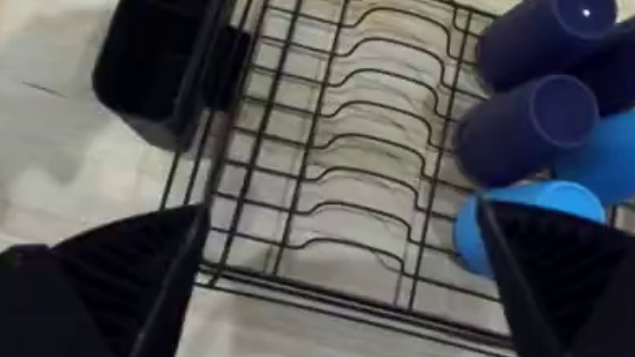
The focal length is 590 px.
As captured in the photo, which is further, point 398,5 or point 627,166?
point 398,5

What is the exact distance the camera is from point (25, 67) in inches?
18.91

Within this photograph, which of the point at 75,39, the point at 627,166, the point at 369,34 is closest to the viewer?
the point at 627,166

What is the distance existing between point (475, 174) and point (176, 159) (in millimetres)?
249

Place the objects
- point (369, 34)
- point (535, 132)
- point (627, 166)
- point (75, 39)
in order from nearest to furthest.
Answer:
point (535, 132), point (627, 166), point (75, 39), point (369, 34)

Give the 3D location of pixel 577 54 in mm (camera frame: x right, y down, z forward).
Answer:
(196, -94, 440)

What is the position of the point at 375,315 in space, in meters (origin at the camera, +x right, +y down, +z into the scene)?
(0.048, 0.112, 0.486)

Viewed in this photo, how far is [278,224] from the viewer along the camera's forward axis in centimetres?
49.1

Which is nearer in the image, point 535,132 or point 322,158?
point 535,132

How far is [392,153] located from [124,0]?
9.94 inches

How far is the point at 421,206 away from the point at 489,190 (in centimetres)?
6.0

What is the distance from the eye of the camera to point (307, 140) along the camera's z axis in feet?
1.666

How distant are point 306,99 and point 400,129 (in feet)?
0.287

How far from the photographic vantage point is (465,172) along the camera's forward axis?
516 millimetres

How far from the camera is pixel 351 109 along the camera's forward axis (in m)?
0.519

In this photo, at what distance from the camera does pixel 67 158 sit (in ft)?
1.556

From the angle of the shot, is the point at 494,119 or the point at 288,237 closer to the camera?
the point at 494,119

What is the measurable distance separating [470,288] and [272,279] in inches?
6.68

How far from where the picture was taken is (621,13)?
0.580 metres

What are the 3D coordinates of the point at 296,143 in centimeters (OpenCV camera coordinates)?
(-1.8, -3.0, 50.4)

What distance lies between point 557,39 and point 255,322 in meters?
0.317

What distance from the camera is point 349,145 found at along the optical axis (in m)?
0.513

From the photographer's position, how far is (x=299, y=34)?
0.524m
